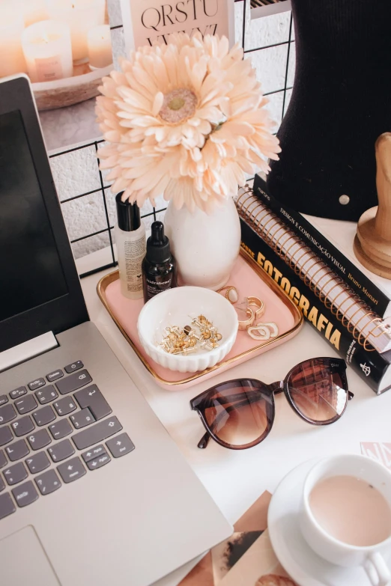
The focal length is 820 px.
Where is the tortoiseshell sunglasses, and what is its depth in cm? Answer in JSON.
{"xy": [256, 403], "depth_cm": 82.1}
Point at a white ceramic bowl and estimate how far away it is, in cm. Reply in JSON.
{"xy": [181, 317], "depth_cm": 87.2}
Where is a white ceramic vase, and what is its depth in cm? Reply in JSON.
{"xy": [204, 243], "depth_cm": 85.1}
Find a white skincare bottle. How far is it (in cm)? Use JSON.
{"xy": [129, 247], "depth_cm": 86.5}
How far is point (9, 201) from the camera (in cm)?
74.0
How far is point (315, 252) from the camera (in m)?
0.877
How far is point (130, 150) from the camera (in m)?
0.744
